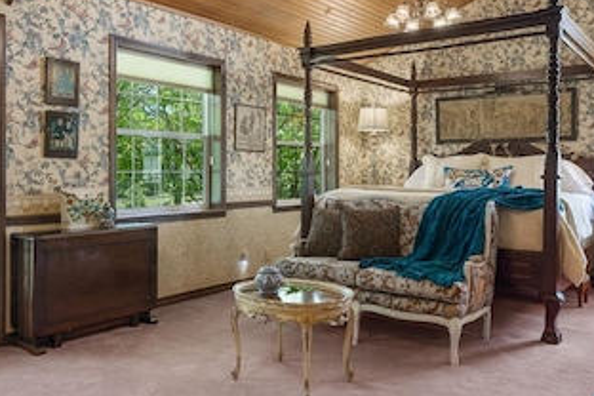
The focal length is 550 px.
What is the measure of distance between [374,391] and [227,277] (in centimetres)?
263

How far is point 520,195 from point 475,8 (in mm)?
3100

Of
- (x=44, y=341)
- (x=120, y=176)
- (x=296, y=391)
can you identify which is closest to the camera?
(x=296, y=391)

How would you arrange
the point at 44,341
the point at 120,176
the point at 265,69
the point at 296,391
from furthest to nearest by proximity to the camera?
the point at 265,69
the point at 120,176
the point at 44,341
the point at 296,391

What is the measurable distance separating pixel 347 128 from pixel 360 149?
386 mm

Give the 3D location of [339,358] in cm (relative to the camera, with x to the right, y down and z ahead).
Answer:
(26, 95, 333)

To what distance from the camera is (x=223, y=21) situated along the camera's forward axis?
504cm

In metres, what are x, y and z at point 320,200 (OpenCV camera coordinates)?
(0.20, 0.02, 4.52)

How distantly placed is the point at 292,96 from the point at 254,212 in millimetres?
1388

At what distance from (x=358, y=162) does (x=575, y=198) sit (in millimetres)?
2868

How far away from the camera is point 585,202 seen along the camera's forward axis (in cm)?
458

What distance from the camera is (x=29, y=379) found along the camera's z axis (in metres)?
3.06

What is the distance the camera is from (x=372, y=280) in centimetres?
346

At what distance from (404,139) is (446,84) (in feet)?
3.24

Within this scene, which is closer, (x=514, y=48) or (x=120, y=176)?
(x=120, y=176)

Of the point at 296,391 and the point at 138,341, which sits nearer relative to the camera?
the point at 296,391

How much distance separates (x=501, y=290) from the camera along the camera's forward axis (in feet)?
12.7

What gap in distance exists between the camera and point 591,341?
3.61 meters

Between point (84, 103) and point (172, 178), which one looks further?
point (172, 178)

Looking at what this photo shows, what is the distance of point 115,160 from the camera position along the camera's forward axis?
431cm

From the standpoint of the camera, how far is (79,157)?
4.06 metres

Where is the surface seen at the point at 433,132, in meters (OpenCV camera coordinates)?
(1.61, -0.78, 6.46)

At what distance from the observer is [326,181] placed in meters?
6.50
